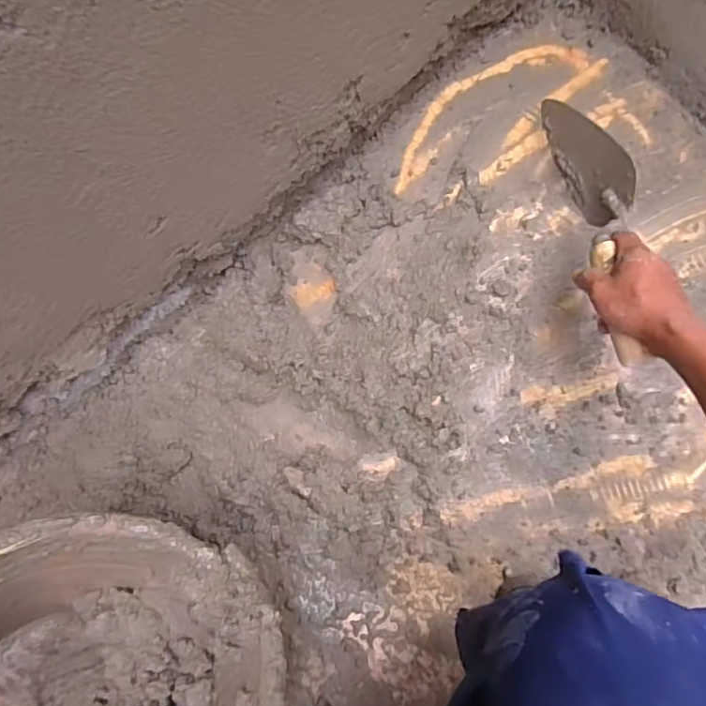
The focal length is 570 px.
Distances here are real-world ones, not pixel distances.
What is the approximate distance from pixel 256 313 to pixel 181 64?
28.5 centimetres

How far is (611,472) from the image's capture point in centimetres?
58.9

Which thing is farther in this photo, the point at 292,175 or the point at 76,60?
the point at 292,175

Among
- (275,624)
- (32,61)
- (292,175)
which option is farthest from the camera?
(292,175)

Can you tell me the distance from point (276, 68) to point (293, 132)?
82 millimetres

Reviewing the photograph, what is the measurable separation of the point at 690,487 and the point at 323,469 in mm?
380

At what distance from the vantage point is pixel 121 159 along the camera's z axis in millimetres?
391

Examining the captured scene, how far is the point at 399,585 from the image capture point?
0.581 metres

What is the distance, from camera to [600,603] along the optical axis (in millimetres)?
233

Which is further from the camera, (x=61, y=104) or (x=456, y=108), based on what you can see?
(x=456, y=108)

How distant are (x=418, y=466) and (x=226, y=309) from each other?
0.268 metres

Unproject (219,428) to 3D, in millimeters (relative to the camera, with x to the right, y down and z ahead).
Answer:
(-147, 83, 624)

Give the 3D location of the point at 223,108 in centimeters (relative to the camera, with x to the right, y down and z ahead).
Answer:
(-9.8, -18.6, 42.9)

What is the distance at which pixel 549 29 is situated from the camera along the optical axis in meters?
0.676

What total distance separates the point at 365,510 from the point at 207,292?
0.300 m

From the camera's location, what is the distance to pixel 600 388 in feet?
1.997

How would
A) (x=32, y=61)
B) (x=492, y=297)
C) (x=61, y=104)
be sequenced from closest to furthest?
1. (x=32, y=61)
2. (x=61, y=104)
3. (x=492, y=297)

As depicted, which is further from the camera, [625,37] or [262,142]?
[625,37]

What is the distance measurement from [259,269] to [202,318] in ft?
0.283

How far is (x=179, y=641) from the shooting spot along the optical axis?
509 millimetres

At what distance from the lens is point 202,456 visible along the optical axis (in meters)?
0.618

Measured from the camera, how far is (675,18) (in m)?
0.612

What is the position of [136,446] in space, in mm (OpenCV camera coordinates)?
(-234, 101, 611)
